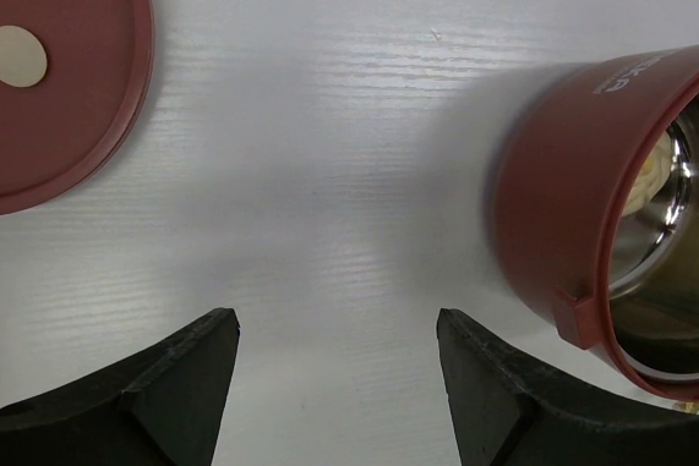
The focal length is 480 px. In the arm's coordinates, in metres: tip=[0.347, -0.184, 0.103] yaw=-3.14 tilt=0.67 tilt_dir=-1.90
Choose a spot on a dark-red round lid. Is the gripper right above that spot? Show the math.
Dark-red round lid: at (34, 141)
Where the gripper would land: (296, 252)
Error right in the picture: about -0.102 m
Error up in the picture: about 0.053 m
Picture right, in the arm's axes = (cos(yaw), sin(yaw)) = (cos(-3.14), sin(-3.14)) = (-1.000, -0.002)
Picture up, in the arm's axes = (-sin(yaw), cos(yaw)) = (0.002, -1.000)
Move = error right * picture right + error up * picture up = -0.102 * (-1.000, -0.002) + 0.053 * (0.002, -1.000) = (0.102, -0.053) m
New position = tip + move = (0.347, -0.184) + (0.102, -0.053) = (0.449, -0.237) m
Distance to move = sqrt(0.102^2 + (-0.053)^2) = 0.115 m
Lined up (within 0.02 m)? 0.115 >= 0.02, so no
